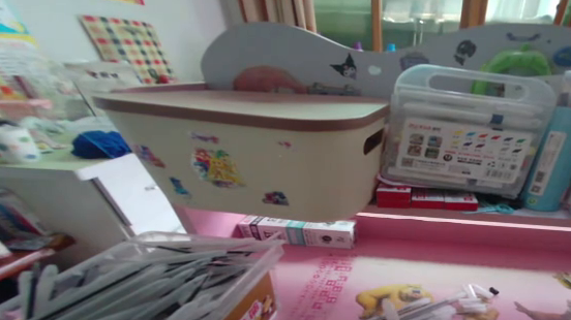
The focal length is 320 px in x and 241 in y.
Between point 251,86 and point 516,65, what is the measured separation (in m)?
0.315

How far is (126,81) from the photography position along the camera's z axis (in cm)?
146.1

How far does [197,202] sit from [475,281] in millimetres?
365

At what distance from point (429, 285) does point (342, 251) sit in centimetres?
16.1

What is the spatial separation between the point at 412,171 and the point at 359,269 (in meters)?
0.215

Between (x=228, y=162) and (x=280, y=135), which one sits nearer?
(x=280, y=135)

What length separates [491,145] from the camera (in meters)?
0.304

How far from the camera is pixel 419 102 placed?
0.333m

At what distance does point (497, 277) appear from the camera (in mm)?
357

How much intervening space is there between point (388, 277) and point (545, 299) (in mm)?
216

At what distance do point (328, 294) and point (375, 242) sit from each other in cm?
15.5

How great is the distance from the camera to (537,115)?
0.285 m

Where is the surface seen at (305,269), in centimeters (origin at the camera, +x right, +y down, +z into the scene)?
(2.1, 20.5, 45.7)

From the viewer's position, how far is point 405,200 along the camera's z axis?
344mm

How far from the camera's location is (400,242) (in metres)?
0.493

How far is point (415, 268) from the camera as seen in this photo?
0.415 m

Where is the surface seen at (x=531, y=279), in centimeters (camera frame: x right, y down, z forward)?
(32.7, 21.1, 33.4)

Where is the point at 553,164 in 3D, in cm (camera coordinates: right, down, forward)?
(27.0, -0.6, 27.6)

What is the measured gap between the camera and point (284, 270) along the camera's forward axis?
1.511ft
